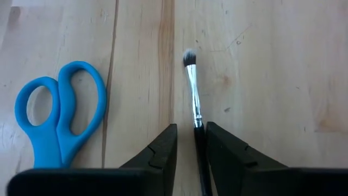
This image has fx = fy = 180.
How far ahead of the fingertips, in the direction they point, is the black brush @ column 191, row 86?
1.3 cm.
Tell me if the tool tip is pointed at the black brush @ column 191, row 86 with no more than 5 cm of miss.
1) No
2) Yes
2
